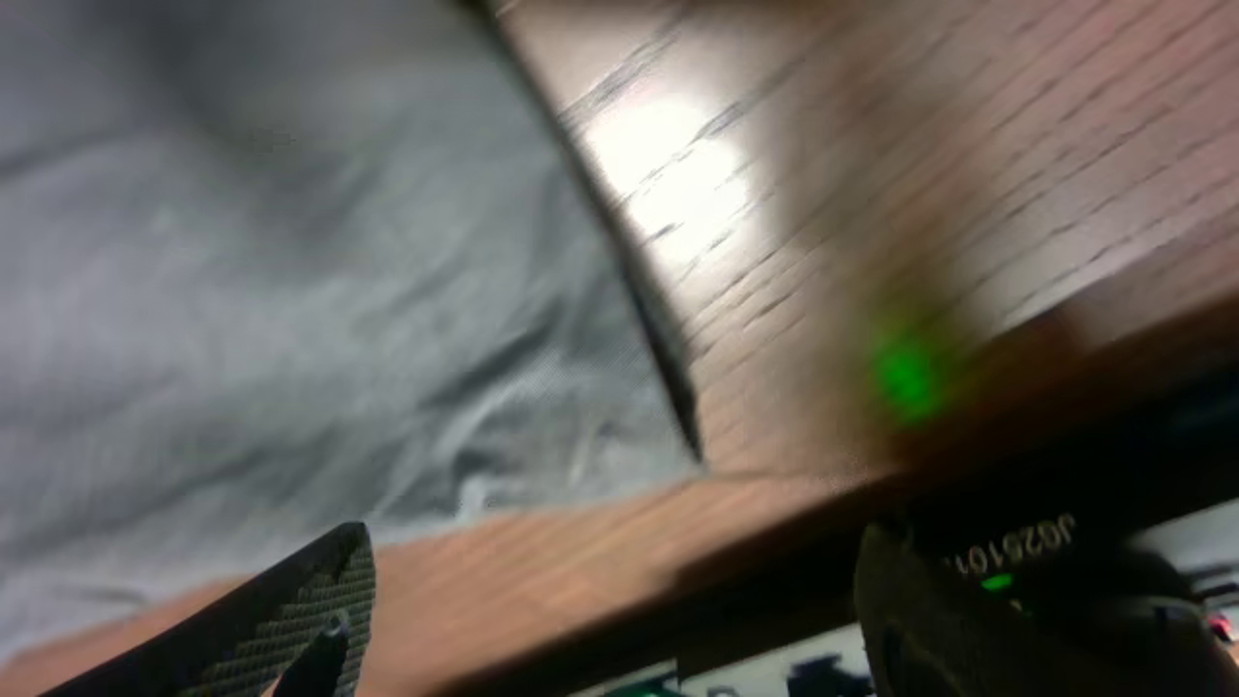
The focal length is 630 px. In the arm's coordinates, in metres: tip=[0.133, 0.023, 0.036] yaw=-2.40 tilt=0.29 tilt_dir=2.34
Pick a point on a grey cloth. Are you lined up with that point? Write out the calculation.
Grey cloth: at (324, 339)
Going straight down, the gripper lands at: (612, 372)
Error right in the image ~ -0.062 m
Error up in the image ~ 0.002 m
Image right, in the arm's axes = (cos(yaw), sin(yaw)) = (cos(-2.40), sin(-2.40)) = (-0.737, -0.675)
Image up, in the arm's axes = (-sin(yaw), cos(yaw)) = (0.675, -0.737)
Move = error right * image right + error up * image up = -0.062 * (-0.737, -0.675) + 0.002 * (0.675, -0.737) = (0.047, 0.040) m
Goal = tip + move = (0.133, 0.023) + (0.047, 0.040) = (0.180, 0.063) m
Length of the move = sqrt(0.047**2 + 0.040**2) = 0.062 m
Lined up (within 0.02 m)? 0.062 >= 0.02, so no
